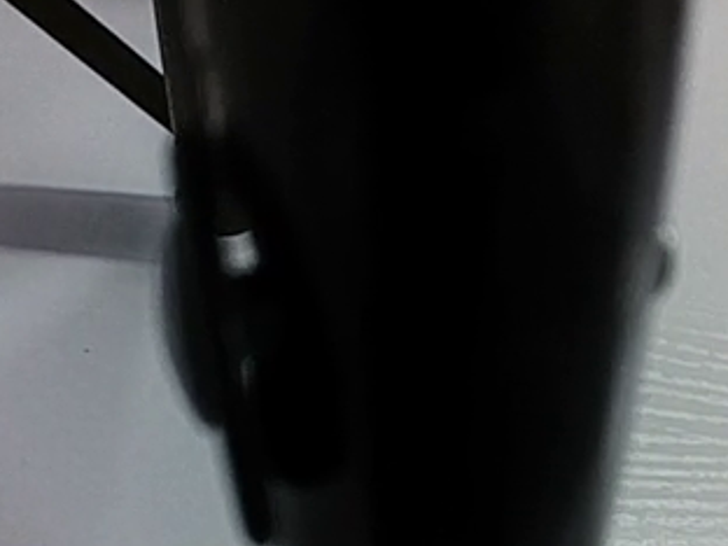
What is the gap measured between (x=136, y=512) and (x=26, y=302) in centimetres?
6.0

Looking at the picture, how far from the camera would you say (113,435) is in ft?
0.553

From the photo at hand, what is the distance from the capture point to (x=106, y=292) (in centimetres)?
18.6

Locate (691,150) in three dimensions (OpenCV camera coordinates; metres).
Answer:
(0.100, -0.039, 0.230)

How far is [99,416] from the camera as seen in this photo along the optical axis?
0.559 feet

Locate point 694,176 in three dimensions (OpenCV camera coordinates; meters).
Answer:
(0.099, -0.031, 0.225)

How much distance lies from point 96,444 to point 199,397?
0.026 m

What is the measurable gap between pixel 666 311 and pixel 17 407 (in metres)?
0.163

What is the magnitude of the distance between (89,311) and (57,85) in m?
0.077

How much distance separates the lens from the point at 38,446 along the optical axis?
0.543ft

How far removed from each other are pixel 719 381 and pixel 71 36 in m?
0.213

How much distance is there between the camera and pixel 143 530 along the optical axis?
15.9 centimetres

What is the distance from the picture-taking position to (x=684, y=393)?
18.7cm

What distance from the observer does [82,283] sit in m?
0.187

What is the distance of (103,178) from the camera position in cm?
20.3

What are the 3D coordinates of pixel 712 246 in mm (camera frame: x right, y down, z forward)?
(99, -9, 212)

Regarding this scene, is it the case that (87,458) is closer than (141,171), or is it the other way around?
(87,458)

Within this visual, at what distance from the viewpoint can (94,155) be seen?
207 mm
